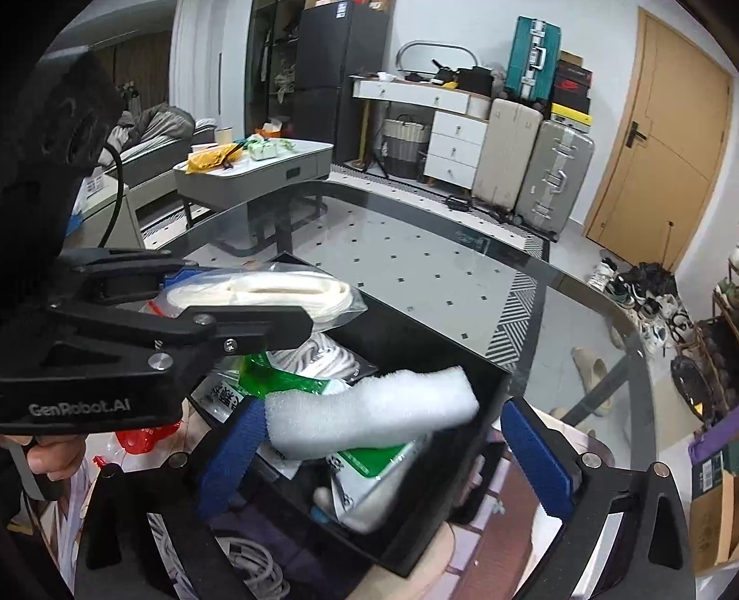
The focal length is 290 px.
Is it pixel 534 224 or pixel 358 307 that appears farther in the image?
pixel 534 224

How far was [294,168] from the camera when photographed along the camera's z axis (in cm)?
107.7

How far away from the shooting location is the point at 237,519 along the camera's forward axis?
0.13 metres

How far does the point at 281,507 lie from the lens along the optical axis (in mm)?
137

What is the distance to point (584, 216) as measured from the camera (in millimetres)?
1702

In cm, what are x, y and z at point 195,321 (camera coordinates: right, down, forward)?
(-5.6, 0.6, 8.0)

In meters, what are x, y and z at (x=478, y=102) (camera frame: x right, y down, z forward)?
(0.638, -1.234, 1.373)

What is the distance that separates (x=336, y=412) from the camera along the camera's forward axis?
121 millimetres

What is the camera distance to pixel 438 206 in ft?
5.45

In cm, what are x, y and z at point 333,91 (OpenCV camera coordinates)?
(-29.0, -157.6, 174.2)

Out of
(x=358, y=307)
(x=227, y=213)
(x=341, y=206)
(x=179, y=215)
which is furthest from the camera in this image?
(x=179, y=215)

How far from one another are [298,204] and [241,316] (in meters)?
0.47

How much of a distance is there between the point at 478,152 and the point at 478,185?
224 mm

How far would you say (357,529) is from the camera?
4.31 inches

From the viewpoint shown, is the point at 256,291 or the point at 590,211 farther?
the point at 590,211

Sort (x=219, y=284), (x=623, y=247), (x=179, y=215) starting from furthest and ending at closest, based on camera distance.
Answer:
(x=623, y=247) > (x=179, y=215) > (x=219, y=284)

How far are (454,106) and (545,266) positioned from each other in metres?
1.57

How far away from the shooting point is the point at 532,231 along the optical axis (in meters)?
1.57

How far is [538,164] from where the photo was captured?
4.433 ft

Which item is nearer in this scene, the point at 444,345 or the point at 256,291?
the point at 256,291

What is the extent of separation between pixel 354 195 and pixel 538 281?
36.1 cm

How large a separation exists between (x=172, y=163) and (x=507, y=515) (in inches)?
79.42

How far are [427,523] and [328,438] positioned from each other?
2.24 inches
